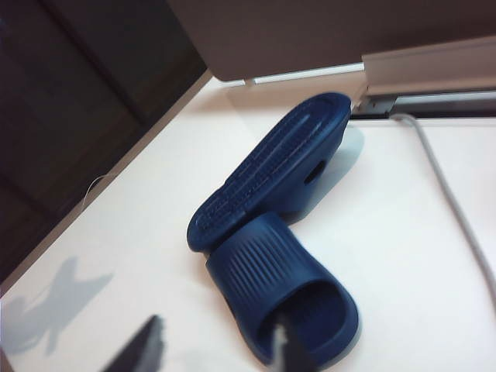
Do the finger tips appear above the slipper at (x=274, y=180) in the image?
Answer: no
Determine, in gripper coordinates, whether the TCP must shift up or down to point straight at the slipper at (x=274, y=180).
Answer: down
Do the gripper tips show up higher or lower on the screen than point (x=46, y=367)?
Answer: higher
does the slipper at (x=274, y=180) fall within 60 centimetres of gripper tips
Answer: yes
